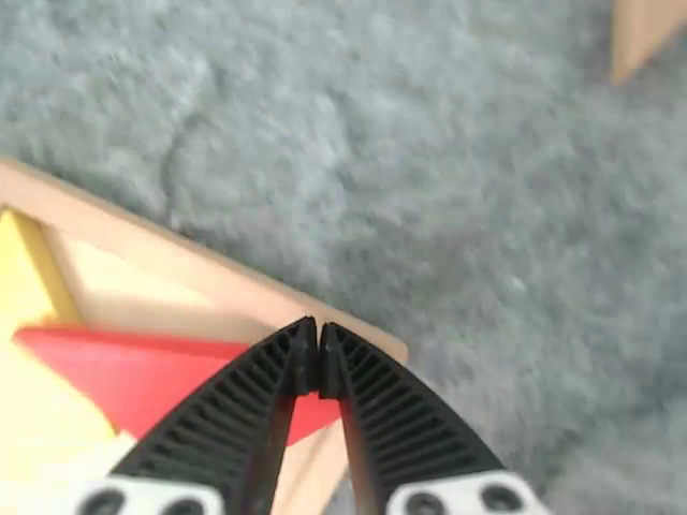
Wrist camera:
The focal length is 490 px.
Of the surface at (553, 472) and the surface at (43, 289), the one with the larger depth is the surface at (553, 472).
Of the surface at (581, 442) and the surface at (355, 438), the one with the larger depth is the surface at (581, 442).
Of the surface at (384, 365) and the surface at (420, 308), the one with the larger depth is the surface at (420, 308).
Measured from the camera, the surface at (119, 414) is 131mm away.
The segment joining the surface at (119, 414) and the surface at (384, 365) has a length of 75mm.
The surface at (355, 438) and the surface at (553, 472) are 93mm apart.
